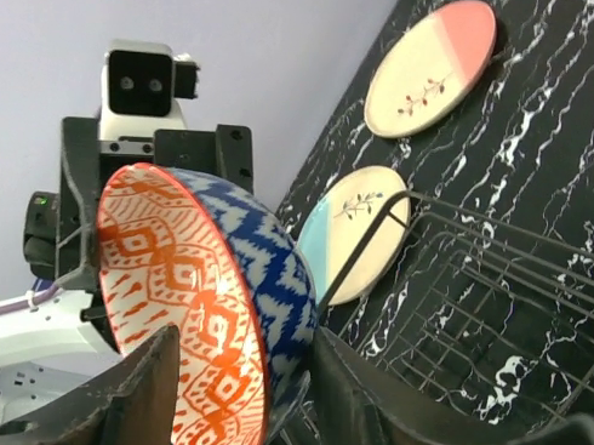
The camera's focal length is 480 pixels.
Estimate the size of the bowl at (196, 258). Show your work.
True span ≈ 9.0 cm
Edge pixels: (133, 165), (275, 417)
Span in the image = √((275 − 133)² + (417 − 165)²) = 289 px
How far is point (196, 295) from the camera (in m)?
0.185
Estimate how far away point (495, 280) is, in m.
0.456
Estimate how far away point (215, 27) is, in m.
0.755
